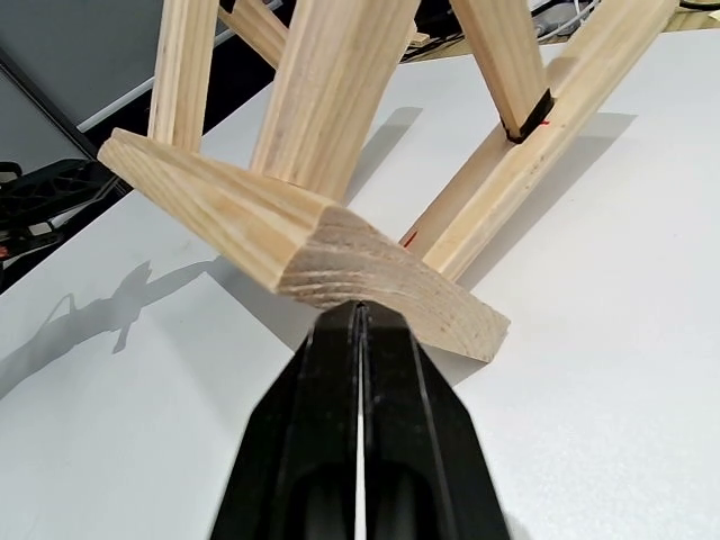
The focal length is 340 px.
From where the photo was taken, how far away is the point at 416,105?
1.294ft

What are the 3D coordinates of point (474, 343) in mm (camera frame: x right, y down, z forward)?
(54, 26, 161)

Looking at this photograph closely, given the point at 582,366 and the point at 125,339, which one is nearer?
the point at 582,366

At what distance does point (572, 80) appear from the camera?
6.71 inches

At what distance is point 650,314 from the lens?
16.3cm

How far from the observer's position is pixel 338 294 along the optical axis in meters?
0.099

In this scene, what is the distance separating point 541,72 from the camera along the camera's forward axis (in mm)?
155

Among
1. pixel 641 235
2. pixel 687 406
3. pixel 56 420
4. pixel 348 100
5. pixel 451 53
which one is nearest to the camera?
pixel 348 100

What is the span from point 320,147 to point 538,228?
0.551 ft

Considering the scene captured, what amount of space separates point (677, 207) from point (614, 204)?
1.19 inches

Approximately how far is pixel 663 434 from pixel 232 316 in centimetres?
27.1

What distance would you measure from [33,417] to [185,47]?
33.0 cm

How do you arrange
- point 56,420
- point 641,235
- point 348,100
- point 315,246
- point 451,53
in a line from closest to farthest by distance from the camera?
1. point 315,246
2. point 348,100
3. point 641,235
4. point 56,420
5. point 451,53

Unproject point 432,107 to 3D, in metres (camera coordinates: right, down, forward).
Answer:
(0.080, -0.200, 0.376)

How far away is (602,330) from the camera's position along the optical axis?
0.167 meters

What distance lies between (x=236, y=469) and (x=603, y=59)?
234 millimetres

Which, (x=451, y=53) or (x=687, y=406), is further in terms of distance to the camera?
(x=451, y=53)

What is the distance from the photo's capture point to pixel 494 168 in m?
0.168

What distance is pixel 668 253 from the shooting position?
17.8 cm

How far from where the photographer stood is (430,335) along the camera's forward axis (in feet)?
0.443

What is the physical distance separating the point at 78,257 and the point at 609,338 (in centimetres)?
63.0

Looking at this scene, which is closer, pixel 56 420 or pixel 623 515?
pixel 623 515

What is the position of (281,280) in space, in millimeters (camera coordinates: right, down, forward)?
(-20, -2, 85)
